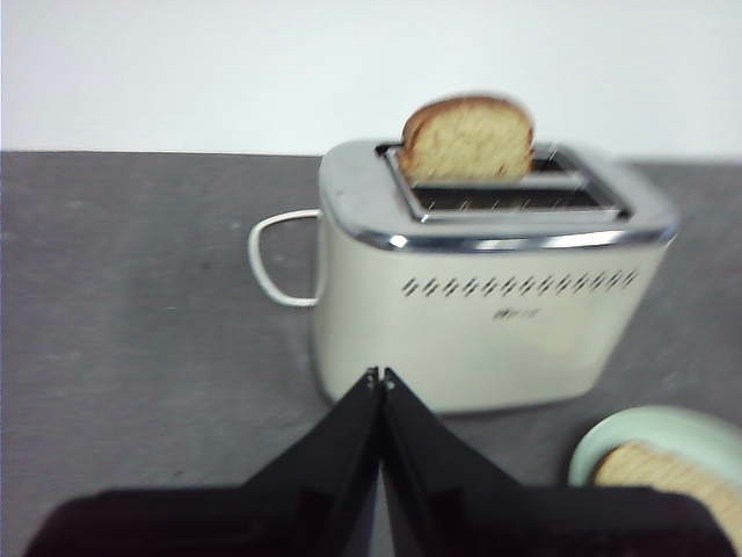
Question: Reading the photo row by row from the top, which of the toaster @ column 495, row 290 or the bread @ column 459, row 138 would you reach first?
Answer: the bread

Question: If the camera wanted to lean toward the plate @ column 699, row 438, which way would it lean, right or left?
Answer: right

